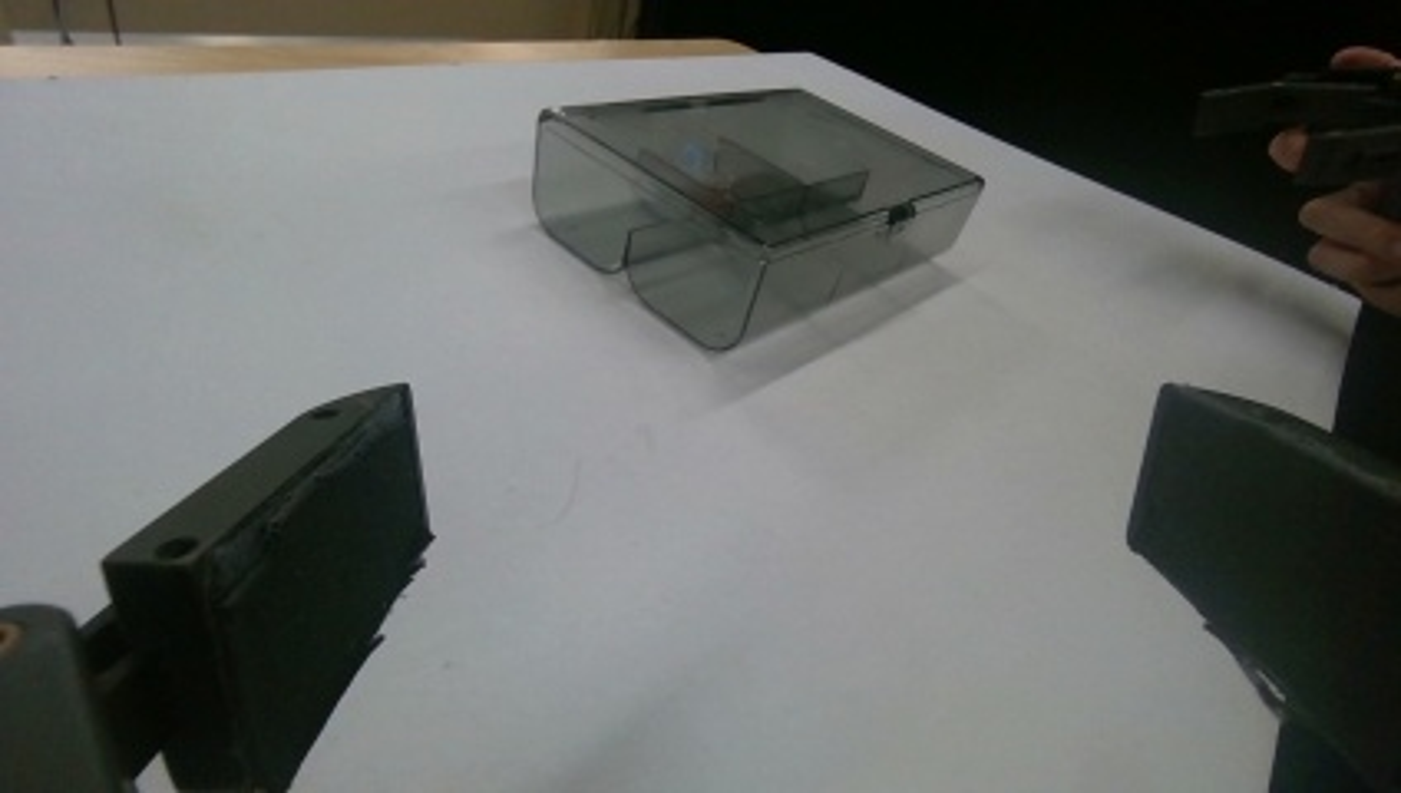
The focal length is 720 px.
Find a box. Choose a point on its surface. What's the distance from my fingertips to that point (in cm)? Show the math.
Where the fingertips would meet: pixel (764, 409), depth ≈ 11.2 cm
Box: pixel (751, 199), depth ≈ 26.4 cm
Ahead = object depth − fingertip depth = 26.4 − 11.2 = 15.2 cm
Right of the fingertips ≈ 0.9 cm
Down from the fingertips ≈ -7.4 cm
Total distance = √(ahead² + right² + down²) = √(15.2² + 0.9² + (-7.4)²) = 16.9 cm
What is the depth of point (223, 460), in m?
0.183
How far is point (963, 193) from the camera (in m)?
0.339
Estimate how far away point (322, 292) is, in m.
0.245
